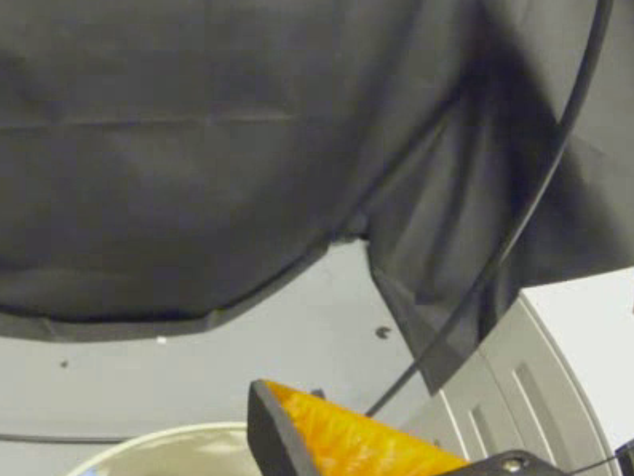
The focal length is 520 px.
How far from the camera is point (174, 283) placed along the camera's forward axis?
1.300m

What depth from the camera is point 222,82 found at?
0.977 m

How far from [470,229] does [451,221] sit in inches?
2.92

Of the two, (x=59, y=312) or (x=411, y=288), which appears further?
(x=411, y=288)

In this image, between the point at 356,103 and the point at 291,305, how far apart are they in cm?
65.7

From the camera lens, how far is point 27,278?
114.3 cm

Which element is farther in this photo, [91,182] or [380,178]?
[380,178]

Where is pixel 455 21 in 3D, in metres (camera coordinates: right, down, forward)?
(0.386, -0.552, 1.130)

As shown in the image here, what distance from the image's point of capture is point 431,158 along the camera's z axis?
1.386 meters

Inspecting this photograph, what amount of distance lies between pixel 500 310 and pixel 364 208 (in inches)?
20.51

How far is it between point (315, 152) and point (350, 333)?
1.874ft

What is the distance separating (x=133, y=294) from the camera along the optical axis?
127.0cm

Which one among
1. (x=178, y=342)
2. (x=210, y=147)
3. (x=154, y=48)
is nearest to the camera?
(x=154, y=48)

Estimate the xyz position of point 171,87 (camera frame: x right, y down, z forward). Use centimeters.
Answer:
(-28.0, -33.9, 93.7)

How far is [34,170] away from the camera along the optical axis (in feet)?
3.068

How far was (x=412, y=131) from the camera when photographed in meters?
1.294

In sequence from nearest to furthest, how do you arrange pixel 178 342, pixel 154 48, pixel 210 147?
pixel 154 48
pixel 210 147
pixel 178 342

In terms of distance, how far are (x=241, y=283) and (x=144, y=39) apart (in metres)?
0.802

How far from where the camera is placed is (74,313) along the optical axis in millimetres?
1249

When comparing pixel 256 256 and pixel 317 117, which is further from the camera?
pixel 256 256

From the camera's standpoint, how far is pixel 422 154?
138.1cm

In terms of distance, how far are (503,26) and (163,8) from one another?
0.784 metres

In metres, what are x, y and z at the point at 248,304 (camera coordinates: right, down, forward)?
(-0.187, 0.214, 1.453)
